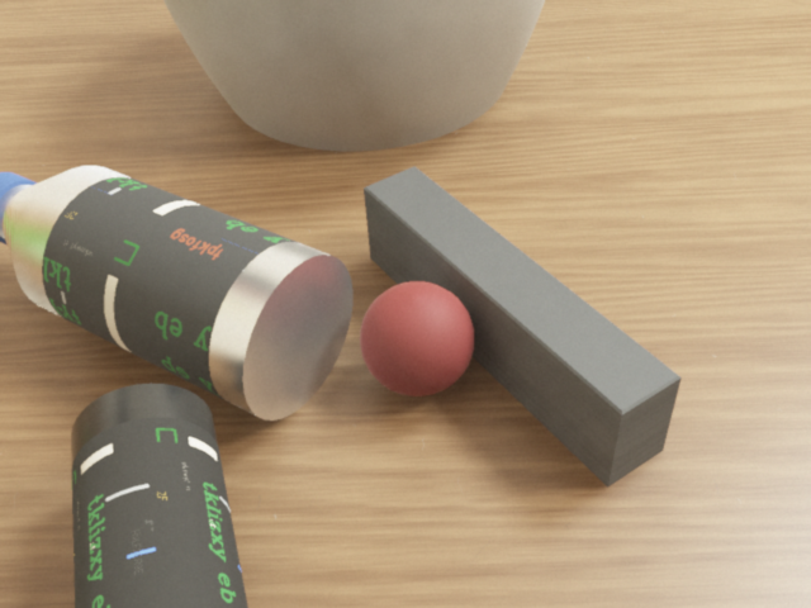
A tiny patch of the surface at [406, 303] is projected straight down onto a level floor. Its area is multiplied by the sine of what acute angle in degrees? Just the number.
79
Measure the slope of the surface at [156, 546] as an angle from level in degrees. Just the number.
11
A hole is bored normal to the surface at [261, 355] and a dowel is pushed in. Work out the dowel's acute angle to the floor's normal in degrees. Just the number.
90
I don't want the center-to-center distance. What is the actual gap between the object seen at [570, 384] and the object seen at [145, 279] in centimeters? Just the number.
3.2
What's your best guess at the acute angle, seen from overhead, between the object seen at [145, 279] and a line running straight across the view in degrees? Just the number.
32
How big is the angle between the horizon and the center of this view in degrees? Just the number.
43
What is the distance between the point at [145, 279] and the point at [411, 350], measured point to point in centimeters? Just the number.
9.7
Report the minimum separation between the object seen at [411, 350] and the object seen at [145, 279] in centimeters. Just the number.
0.9
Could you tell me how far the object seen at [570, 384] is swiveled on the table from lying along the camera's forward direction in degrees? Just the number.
31
